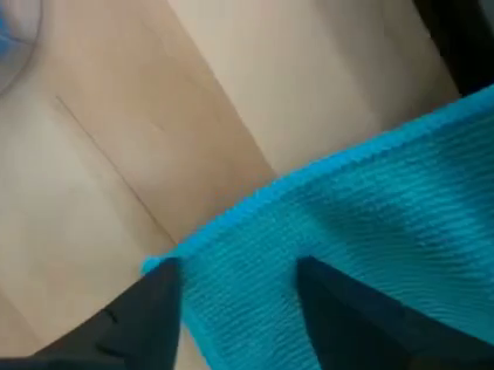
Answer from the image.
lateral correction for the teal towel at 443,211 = Right by 2 inches
